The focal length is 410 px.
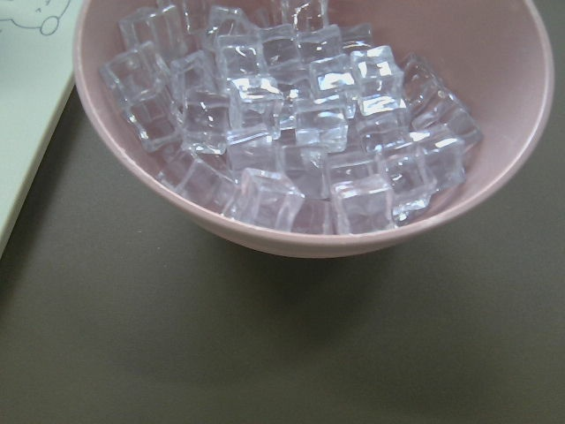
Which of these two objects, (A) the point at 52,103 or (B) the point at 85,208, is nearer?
(B) the point at 85,208

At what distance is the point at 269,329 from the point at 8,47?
10.45 inches

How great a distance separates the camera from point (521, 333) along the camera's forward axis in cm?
21.8

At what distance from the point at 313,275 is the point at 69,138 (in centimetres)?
17.4

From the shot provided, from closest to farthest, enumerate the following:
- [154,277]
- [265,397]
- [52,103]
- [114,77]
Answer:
[114,77] < [265,397] < [154,277] < [52,103]

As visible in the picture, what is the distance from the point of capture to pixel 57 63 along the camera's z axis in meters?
0.278

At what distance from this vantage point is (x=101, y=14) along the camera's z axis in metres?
0.169

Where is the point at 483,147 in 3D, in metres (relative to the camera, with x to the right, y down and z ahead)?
(0.089, -0.030, 0.183)

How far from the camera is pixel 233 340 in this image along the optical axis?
0.692 feet

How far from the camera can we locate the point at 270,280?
224mm

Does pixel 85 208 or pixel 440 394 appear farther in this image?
pixel 85 208

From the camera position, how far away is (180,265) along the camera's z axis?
0.742 ft

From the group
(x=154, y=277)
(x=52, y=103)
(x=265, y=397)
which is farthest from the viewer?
(x=52, y=103)

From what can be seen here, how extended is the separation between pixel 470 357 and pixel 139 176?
0.187 meters

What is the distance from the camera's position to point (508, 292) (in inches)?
8.93

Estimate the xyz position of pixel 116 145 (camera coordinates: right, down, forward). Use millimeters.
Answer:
(-55, -23, 135)

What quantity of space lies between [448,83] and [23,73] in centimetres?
26.9

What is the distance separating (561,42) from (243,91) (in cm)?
25.8

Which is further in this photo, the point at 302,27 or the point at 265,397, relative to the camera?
the point at 302,27

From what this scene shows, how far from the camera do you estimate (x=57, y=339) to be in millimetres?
209

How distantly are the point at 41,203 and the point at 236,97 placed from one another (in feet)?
0.432

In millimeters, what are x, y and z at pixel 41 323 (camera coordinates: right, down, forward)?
(-125, 56, 211)

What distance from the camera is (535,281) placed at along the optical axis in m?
0.230
